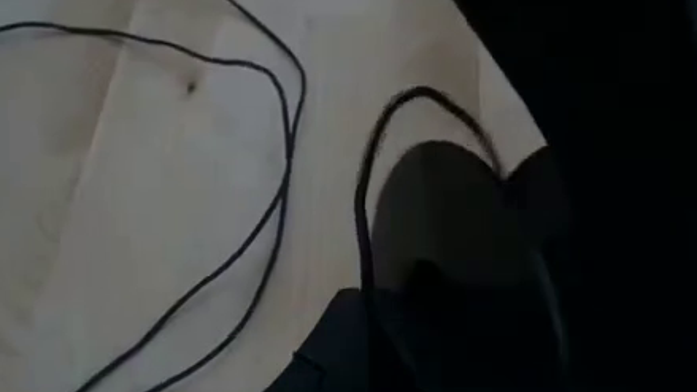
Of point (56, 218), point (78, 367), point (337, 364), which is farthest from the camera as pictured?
point (56, 218)

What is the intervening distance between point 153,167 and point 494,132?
0.503 feet

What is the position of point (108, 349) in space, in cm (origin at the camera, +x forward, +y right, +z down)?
(19.0, -9.1, 5.9)

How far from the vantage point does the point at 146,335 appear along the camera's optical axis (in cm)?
19.3

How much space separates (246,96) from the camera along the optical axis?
239 millimetres

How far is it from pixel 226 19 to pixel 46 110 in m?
0.094

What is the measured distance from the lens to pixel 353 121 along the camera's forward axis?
0.782 feet

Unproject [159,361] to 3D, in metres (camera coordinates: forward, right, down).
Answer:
(0.190, -0.072, 0.063)

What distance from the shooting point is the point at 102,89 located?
0.233 metres

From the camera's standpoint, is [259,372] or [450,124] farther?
[450,124]

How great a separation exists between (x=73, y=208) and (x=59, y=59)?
7.8 centimetres

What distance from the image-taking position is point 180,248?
0.681 feet

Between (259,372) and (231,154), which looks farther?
(231,154)

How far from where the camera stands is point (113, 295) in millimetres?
198

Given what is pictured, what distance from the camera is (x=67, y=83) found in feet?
0.764

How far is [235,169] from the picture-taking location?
22.4cm

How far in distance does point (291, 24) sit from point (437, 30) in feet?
0.237
